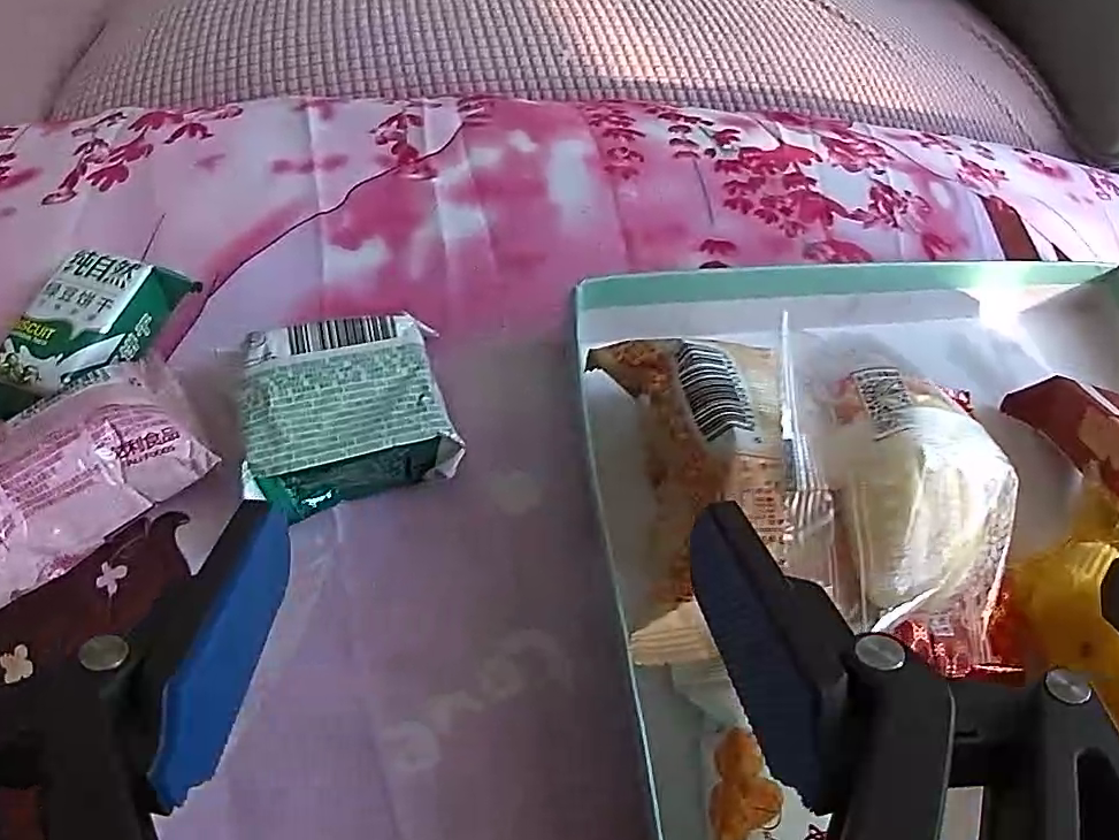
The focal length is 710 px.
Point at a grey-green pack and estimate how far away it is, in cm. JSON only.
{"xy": [349, 420], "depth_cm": 19.3}
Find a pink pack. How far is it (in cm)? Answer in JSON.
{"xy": [63, 482], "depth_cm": 16.6}
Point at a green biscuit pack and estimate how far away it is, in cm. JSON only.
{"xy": [84, 331], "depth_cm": 21.0}
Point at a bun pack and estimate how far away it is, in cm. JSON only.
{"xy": [914, 458], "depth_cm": 13.8}
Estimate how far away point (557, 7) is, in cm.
38.2
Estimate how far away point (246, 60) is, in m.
0.36
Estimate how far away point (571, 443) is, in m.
0.22
